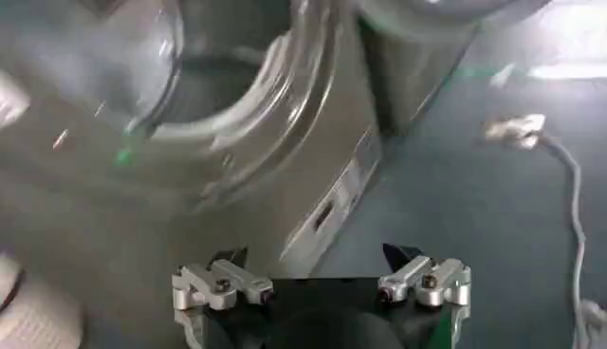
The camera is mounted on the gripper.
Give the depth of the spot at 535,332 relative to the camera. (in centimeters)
45.8 centimeters
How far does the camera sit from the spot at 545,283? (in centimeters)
50.4 centimeters
